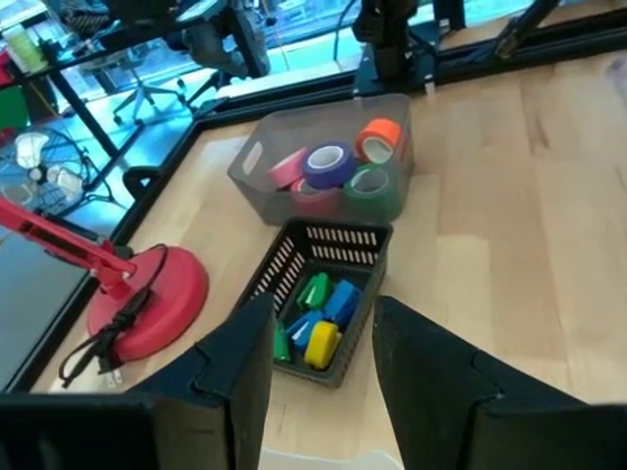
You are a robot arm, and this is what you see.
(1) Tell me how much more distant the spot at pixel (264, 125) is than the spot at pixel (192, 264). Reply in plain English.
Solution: 86 mm more distance.
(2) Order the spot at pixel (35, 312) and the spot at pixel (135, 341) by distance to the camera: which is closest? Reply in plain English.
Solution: The spot at pixel (135, 341) sits closer.
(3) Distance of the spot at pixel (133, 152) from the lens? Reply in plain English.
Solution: It's about 3049 mm away.
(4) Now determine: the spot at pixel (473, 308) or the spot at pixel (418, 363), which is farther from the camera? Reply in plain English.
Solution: The spot at pixel (473, 308) lies farther out.
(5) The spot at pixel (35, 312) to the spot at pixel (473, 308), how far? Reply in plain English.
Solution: Roughly 2314 mm in a straight line.
